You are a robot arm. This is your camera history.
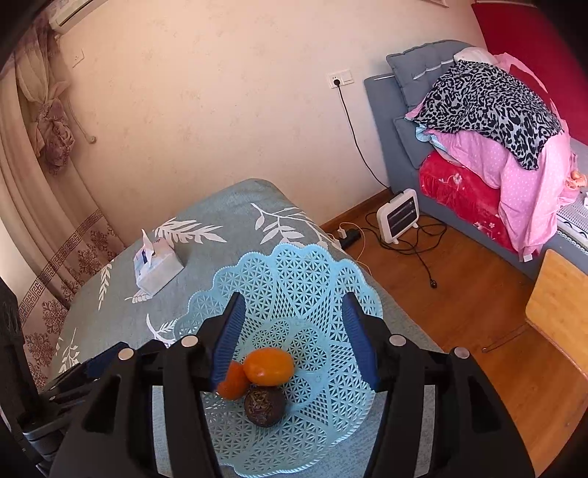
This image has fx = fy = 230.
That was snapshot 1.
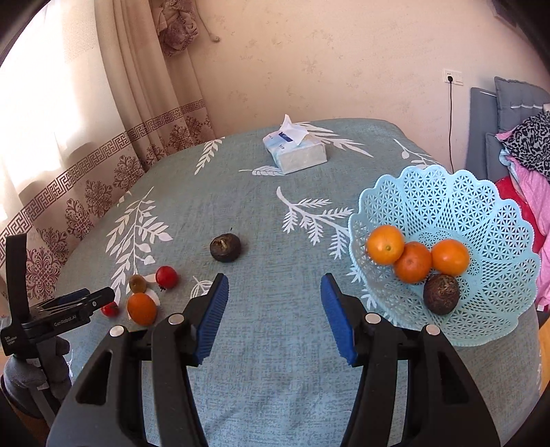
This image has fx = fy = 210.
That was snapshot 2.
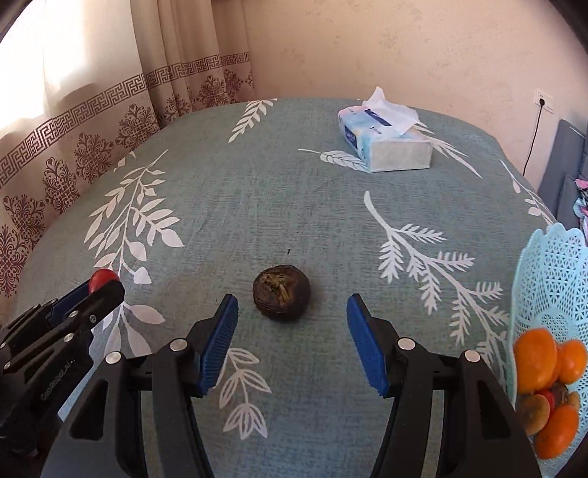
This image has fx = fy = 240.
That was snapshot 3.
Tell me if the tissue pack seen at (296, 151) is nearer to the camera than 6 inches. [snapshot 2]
No.
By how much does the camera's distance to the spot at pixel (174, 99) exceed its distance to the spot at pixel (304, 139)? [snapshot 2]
Around 13.8 inches, I think.
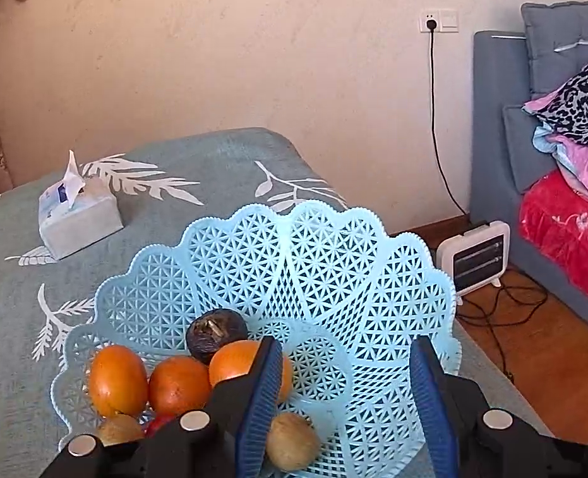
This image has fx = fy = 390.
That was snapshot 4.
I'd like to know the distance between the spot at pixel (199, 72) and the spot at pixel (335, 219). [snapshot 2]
My estimate is 46.7 inches.
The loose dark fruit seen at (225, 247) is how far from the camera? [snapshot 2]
The camera is 9.5 inches from the loose dark fruit seen at (225, 247).
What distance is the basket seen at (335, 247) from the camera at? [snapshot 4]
Somewhere near 9.8 inches.
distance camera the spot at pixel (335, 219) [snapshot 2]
It's about 10.4 inches away.
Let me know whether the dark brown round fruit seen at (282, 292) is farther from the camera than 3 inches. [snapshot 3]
Yes.
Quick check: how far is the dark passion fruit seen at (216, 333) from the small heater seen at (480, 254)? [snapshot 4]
I'd say 46.7 inches.
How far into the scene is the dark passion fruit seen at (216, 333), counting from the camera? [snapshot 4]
That's 8.6 inches.
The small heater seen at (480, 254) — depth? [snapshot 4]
Roughly 47.2 inches.
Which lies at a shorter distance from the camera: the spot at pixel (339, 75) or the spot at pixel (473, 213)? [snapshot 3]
Closer: the spot at pixel (473, 213)
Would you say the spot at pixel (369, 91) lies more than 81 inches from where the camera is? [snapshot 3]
No.
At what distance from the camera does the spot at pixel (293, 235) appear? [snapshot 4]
10.4 inches from the camera.
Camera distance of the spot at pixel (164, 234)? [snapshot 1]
It's 19.7 inches away.
